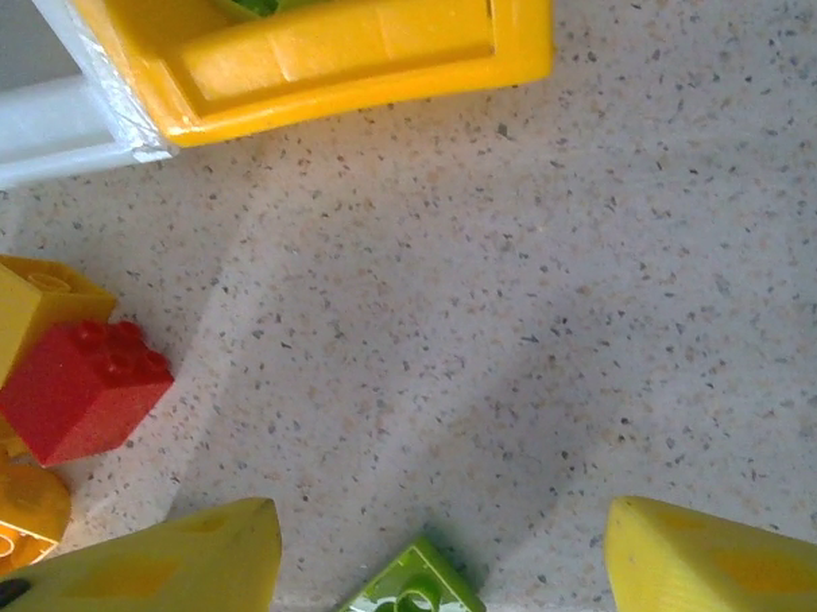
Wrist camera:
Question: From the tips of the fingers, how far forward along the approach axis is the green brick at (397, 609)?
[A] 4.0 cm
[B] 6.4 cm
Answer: [A] 4.0 cm

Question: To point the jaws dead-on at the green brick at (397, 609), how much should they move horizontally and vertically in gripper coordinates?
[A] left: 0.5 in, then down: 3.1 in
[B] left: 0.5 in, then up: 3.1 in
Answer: [A] left: 0.5 in, then down: 3.1 in

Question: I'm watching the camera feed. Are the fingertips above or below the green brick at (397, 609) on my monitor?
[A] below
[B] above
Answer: [B] above

